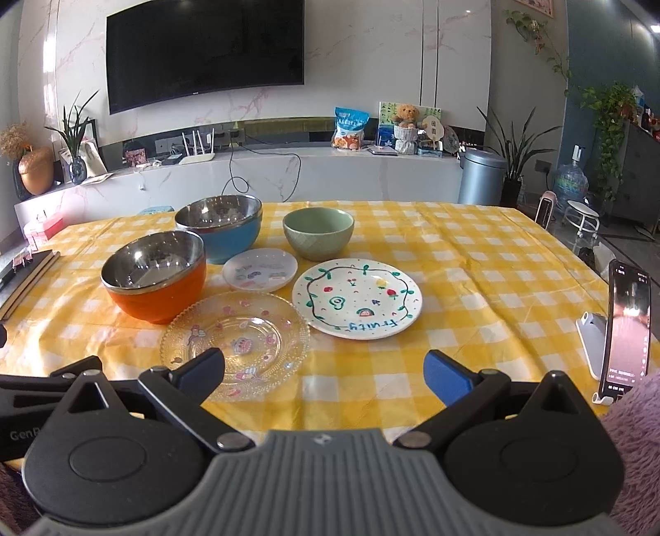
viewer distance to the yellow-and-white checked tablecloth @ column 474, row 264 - 427mm
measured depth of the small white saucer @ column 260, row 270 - 405mm
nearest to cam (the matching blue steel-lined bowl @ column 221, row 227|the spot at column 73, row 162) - The matching blue steel-lined bowl @ column 221, row 227
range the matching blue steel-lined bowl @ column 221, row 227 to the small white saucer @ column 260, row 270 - 79mm
